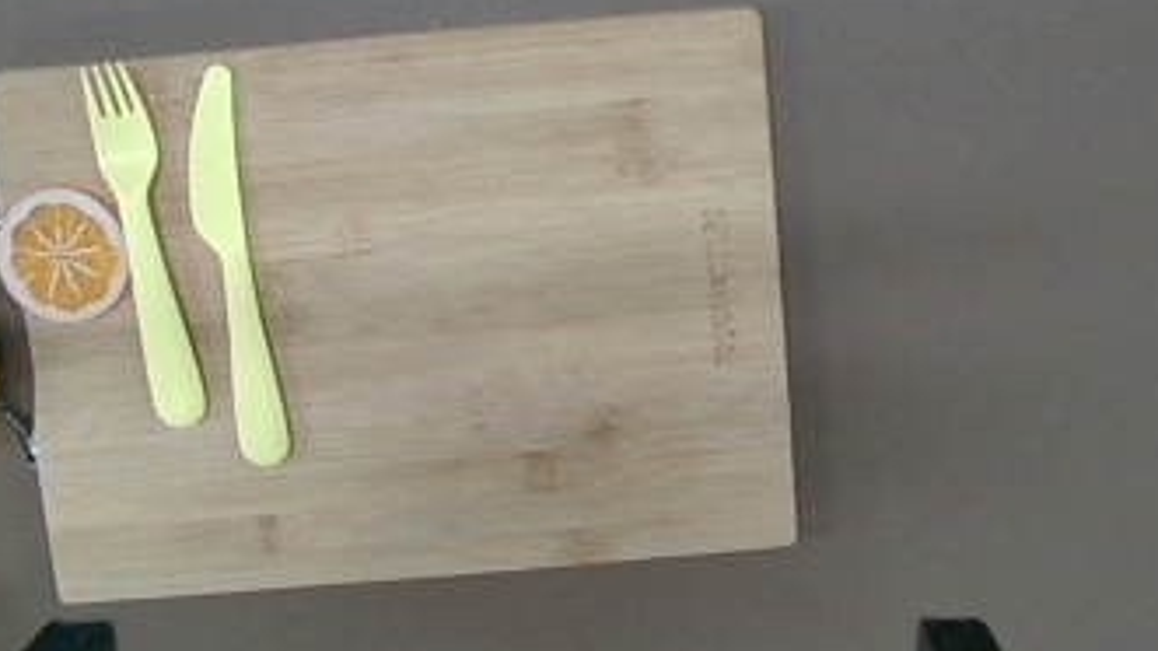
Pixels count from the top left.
Can I get the width of the wooden cutting board at (x=512, y=225)? Use centimetres.
32.4
Length of the straight line joining the orange at (x=61, y=253) and the wooden cutting board at (x=512, y=225)? Use centimetres.
19.2
